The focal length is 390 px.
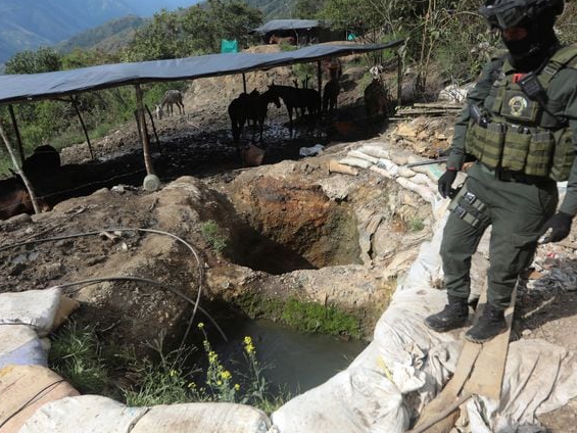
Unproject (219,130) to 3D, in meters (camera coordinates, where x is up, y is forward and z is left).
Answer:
(2.37, 10.66, 1.93)

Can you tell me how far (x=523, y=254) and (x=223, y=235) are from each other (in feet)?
11.7

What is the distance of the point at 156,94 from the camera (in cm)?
1601

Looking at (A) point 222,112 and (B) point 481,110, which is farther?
(A) point 222,112

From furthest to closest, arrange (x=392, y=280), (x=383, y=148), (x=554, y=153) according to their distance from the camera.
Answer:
(x=383, y=148)
(x=392, y=280)
(x=554, y=153)

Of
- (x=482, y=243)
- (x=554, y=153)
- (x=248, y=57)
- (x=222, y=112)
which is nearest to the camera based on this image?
(x=554, y=153)

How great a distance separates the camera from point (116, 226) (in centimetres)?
465

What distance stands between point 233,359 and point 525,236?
2.83m

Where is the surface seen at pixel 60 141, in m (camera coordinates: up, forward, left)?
(2.55, 12.89, 7.76)

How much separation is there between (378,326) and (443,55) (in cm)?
914

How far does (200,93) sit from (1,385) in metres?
14.9

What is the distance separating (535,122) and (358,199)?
4.11 m

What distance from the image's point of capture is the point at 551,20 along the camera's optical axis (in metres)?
1.76

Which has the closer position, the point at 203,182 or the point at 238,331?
the point at 238,331

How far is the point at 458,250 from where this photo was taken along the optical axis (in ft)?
7.28

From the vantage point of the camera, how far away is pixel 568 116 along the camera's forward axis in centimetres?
177

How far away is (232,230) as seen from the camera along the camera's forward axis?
216 inches

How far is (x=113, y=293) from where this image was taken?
354 cm

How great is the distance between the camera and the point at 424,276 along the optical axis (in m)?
2.92

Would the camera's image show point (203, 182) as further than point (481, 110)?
Yes

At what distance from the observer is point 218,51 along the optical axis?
25.1 metres

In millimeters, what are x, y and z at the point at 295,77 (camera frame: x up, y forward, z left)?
(4811, 13564, -212)

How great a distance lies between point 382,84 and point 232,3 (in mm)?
22959
